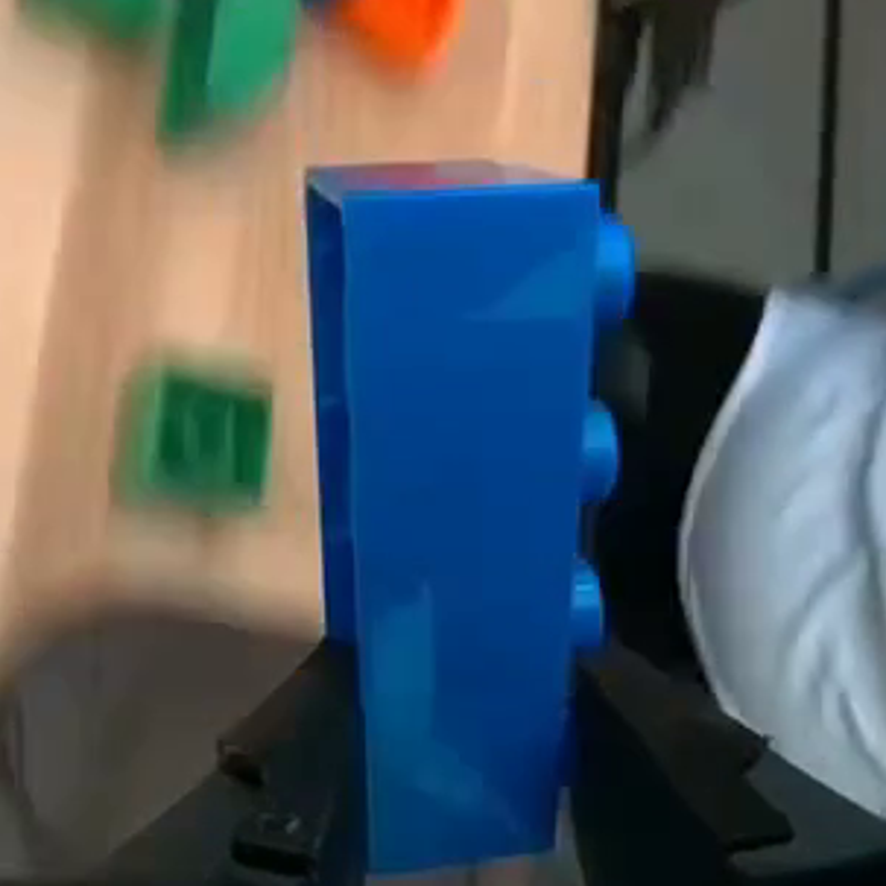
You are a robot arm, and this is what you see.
Let me know whether the green block seen at x=197, y=440 exceeds 6 cm in width.
[A] Yes
[B] No
Answer:
[B] No
Please determine how far apart the blue block seen at x=469, y=252 and the green block seen at x=197, y=440 are.
[A] 10 cm
[B] 17 cm
Answer:
[B] 17 cm
Which is closest to the camera between the green block seen at x=197, y=440 and the blue block seen at x=469, y=252?
[A] the green block
[B] the blue block
Answer:
[B] the blue block
